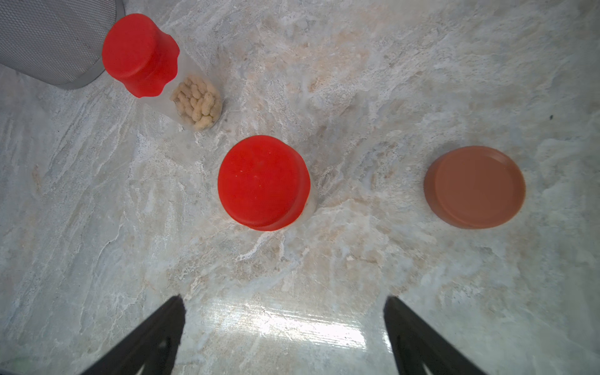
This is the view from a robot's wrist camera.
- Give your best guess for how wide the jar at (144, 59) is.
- 6.9 cm
